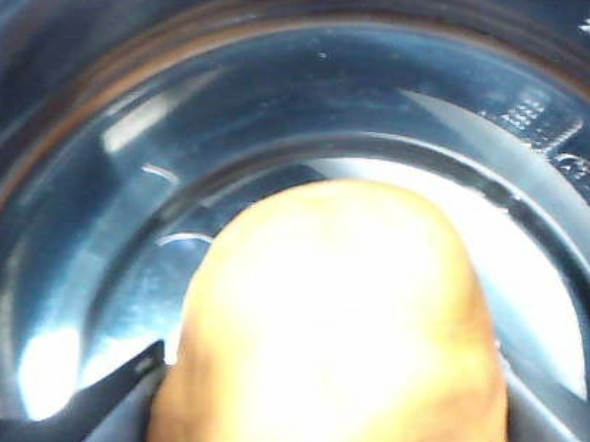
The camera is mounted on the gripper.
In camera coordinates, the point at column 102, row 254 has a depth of 16.9 centimetres.
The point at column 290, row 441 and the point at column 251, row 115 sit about 9.3 centimetres from each other.
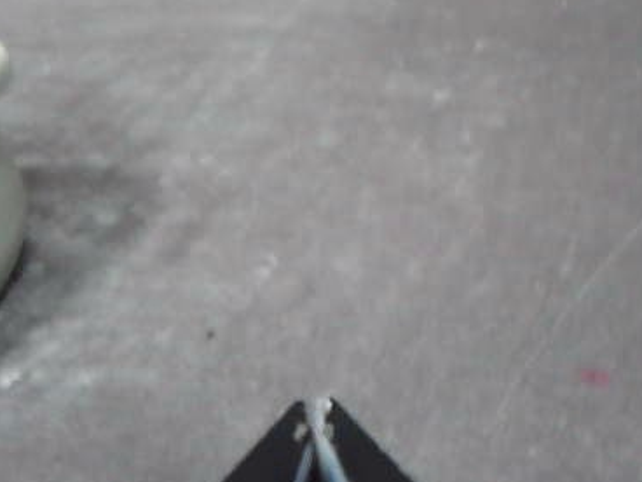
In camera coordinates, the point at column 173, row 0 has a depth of 76.1 centimetres.
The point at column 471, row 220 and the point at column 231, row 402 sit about 15.8 centimetres from each other.
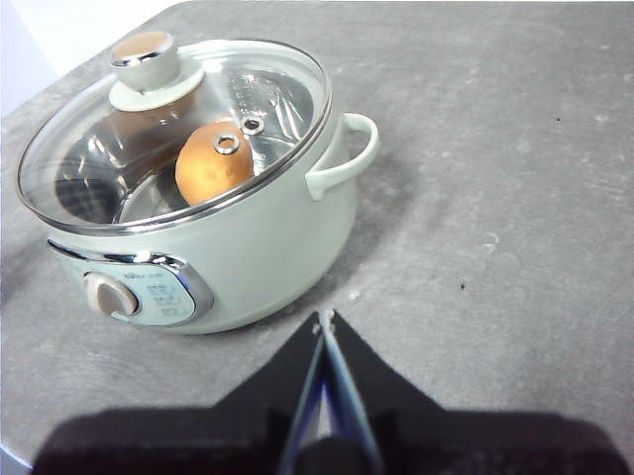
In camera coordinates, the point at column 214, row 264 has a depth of 28.8 centimetres.
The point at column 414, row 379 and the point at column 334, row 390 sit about 22.5 centimetres from each other.
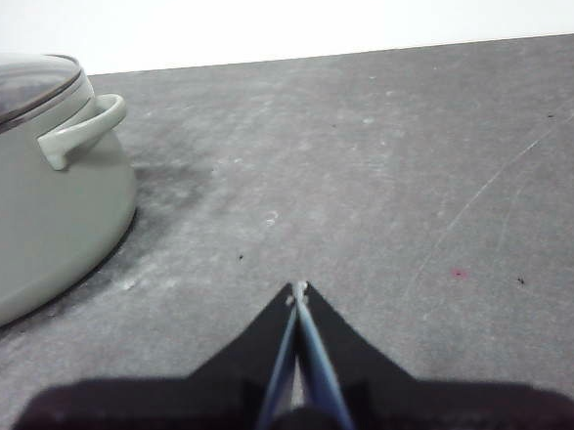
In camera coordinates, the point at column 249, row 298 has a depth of 30.6 centimetres.
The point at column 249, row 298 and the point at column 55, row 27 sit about 83.0 centimetres from each other.
